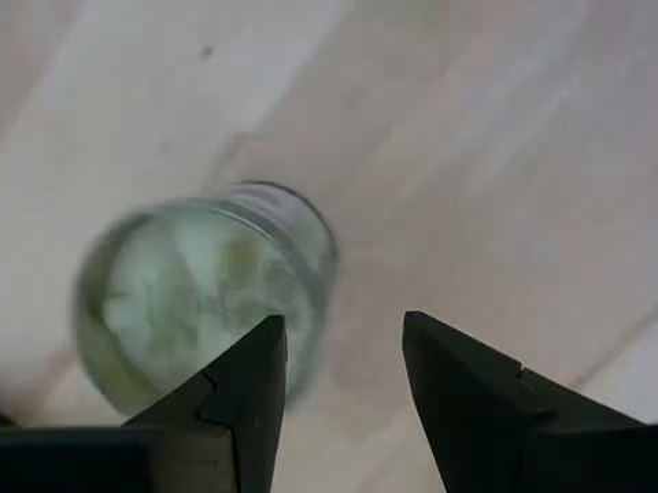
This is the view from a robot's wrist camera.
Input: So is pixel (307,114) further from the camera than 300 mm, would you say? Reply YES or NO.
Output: NO
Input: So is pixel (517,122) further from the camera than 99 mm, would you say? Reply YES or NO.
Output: YES
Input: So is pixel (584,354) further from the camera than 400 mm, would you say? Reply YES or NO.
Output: NO
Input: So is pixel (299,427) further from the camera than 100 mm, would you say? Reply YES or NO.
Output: YES
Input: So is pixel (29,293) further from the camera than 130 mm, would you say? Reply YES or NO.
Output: YES
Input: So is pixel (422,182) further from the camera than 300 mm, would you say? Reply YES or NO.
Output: NO
